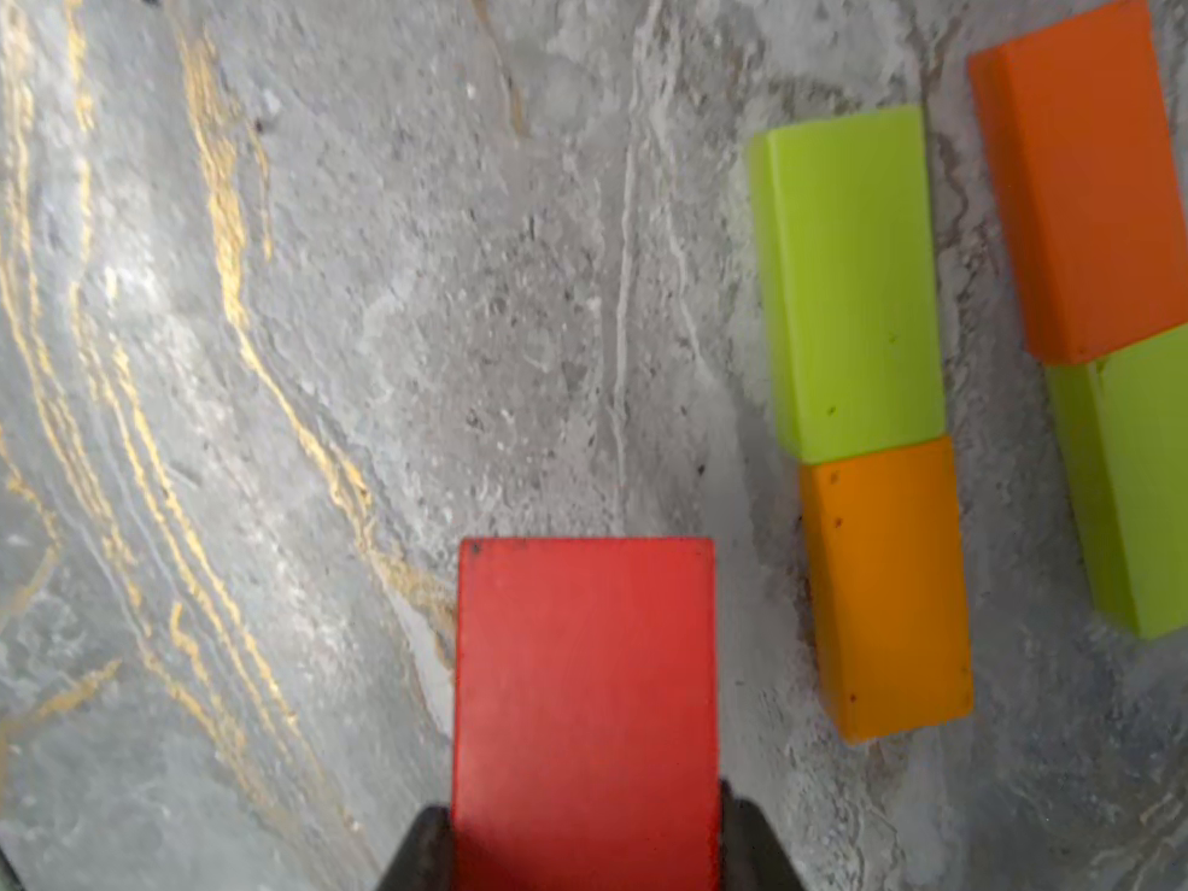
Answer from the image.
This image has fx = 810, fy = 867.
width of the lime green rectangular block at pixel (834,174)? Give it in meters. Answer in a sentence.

The physical width of the lime green rectangular block at pixel (834,174) comes out to 0.033 m.

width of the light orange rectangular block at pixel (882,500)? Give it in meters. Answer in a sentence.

The physical width of the light orange rectangular block at pixel (882,500) comes out to 0.031 m.

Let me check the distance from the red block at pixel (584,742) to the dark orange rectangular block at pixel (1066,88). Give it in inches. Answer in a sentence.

Measured in 3D, the distance from the red block at pixel (584,742) to the dark orange rectangular block at pixel (1066,88) is 5.7 in.

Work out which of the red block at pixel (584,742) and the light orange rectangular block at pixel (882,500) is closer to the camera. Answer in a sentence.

For the red block at pixel (584,742) versus the light orange rectangular block at pixel (882,500), closer to the camera is the red block.

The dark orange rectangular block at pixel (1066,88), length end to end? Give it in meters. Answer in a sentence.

Taking its longest dimension, the dark orange rectangular block at pixel (1066,88) measures about 0.060 m.

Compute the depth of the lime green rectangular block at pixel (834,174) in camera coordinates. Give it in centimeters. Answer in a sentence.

Relative to the camera, the lime green rectangular block at pixel (834,174) sits at a depth of 15.1 cm.

